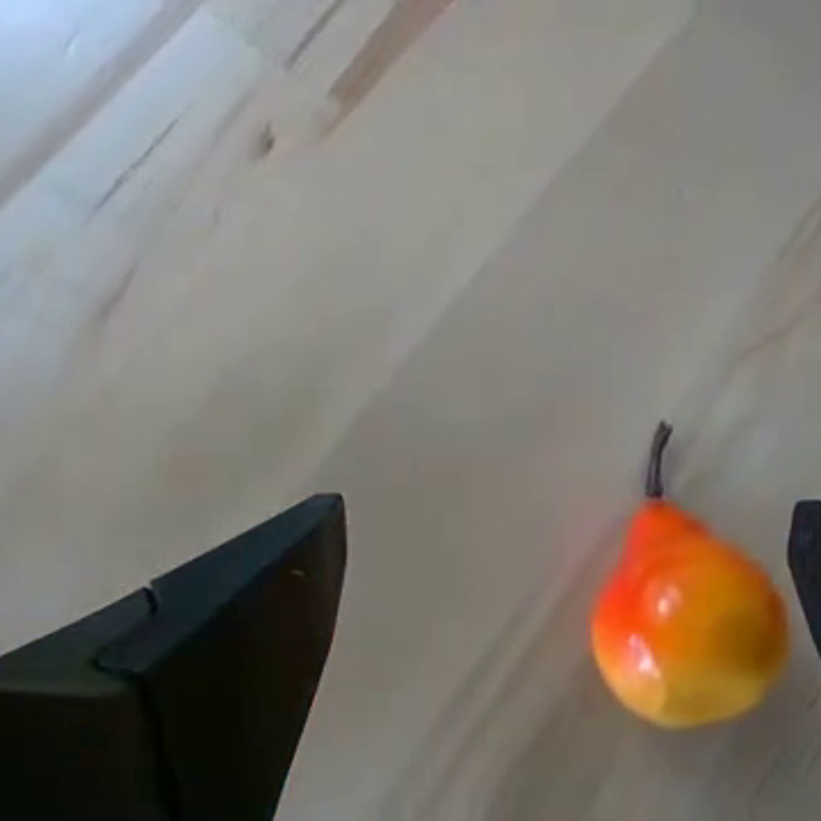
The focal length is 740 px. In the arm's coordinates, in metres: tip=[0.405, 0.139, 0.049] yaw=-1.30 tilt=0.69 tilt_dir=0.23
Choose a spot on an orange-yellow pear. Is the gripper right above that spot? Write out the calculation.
Orange-yellow pear: pixel (687, 621)
Spot straight below the gripper: (555, 570)
Error right in the image ≈ 0.017 m
Error up in the image ≈ -0.011 m
Image right, in the arm's axes = (cos(yaw), sin(yaw)) = (cos(-1.30), sin(-1.30)) = (0.267, -0.964)
Image up, in the arm's axes = (-sin(yaw), cos(yaw)) = (0.964, 0.267)
Move = error right × image right + error up × image up = 0.017 × (0.267, -0.964) + (-0.011) × (0.964, 0.267) = (-0.006, -0.019) m
Goal = tip + move = (0.405, 0.139) + (-0.006, -0.019) = (0.399, 0.120) m
Length of the move = √((-0.006)² + (-0.019)²) = 0.01992 m
Lined up (within 0.02 m)? 0.01992 < 0.02, so yes
